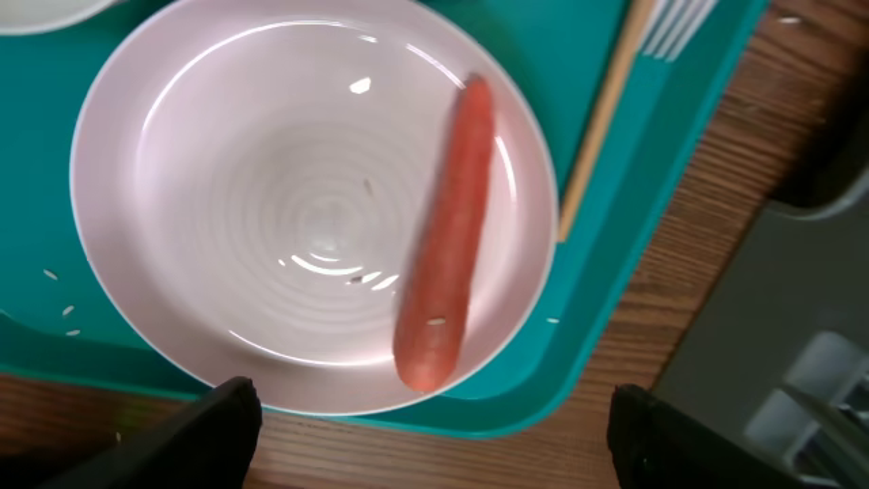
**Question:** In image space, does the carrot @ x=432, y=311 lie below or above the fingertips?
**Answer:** above

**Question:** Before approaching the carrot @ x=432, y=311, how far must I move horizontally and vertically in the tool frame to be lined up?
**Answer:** 0.1cm left and 3.9cm down

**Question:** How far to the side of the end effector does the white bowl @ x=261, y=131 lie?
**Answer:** 6.8cm left

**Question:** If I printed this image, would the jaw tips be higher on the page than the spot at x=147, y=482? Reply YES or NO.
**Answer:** YES

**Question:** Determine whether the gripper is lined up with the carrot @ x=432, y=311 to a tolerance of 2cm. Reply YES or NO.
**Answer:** NO

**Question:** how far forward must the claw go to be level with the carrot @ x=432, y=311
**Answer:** 9.0cm

